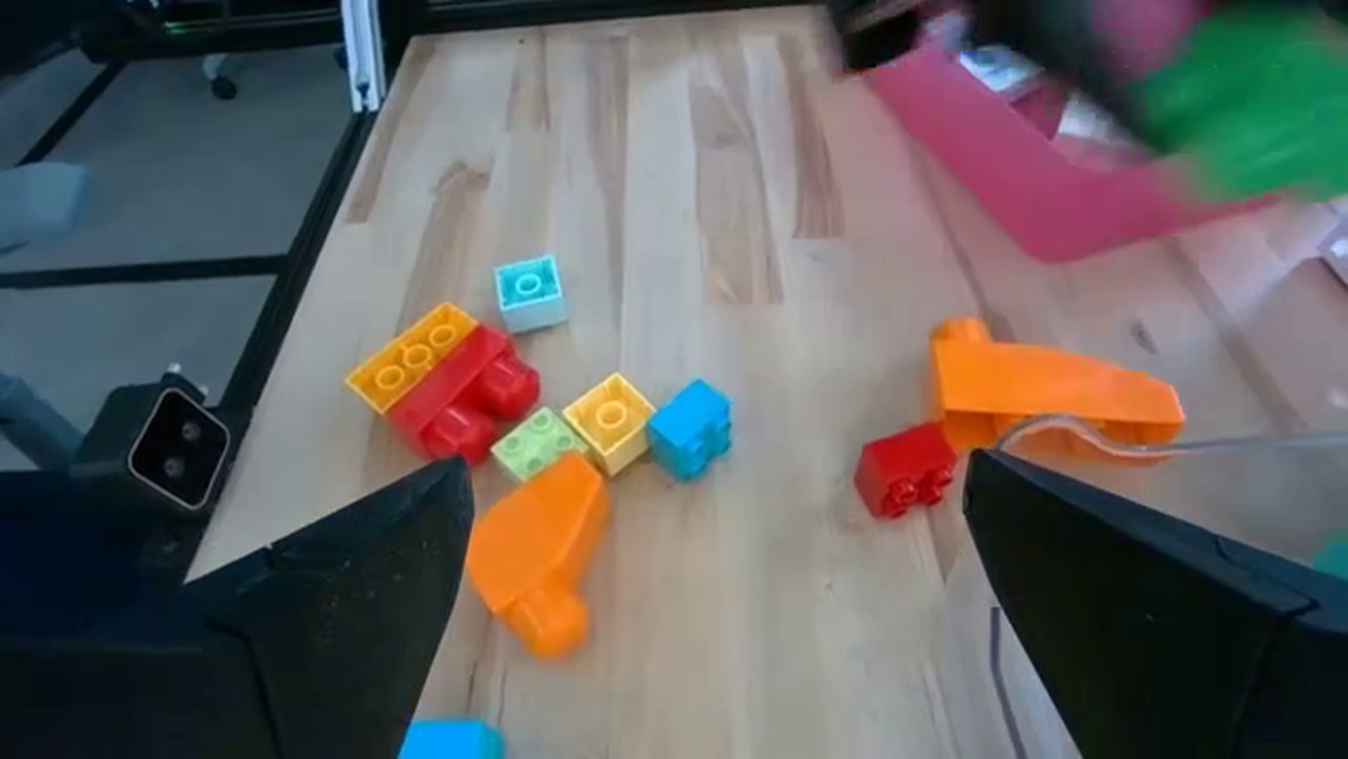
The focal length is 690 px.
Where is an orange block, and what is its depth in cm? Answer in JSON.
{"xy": [540, 530], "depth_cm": 26.3}
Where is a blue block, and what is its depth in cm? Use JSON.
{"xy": [531, 302], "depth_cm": 35.0}
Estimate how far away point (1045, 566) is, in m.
0.09
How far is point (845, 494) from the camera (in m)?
0.30
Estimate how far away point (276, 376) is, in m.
0.36
